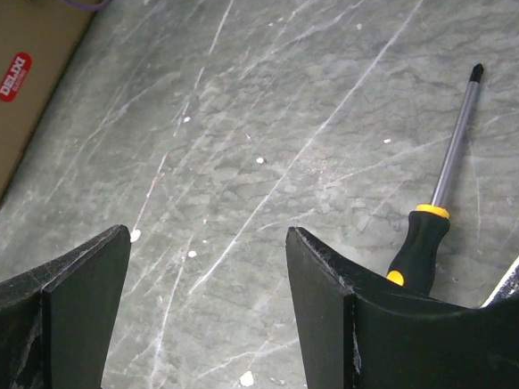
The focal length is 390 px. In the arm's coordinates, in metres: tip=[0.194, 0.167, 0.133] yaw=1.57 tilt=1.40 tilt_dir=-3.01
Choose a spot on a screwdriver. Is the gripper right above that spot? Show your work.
Screwdriver: pixel (411, 272)
Where the gripper would land: (337, 292)
Error right in the picture: about 0.048 m
Error up in the picture: about 0.000 m
Picture right, in the arm's axes = (cos(yaw), sin(yaw)) = (cos(1.57), sin(1.57)) = (0.001, 1.000)
Picture up, in the arm's axes = (-sin(yaw), cos(yaw)) = (-1.000, 0.001)
Move = error right * picture right + error up * picture up = 0.048 * (0.001, 1.000) + 0.000 * (-1.000, 0.001) = (0.000, 0.048) m
Goal = tip + move = (0.194, 0.167) + (0.000, 0.048) = (0.194, 0.215) m
Length of the move = sqrt(0.000^2 + 0.048^2) = 0.048 m
Lined up (within 0.02 m)? 0.048 >= 0.02, so no
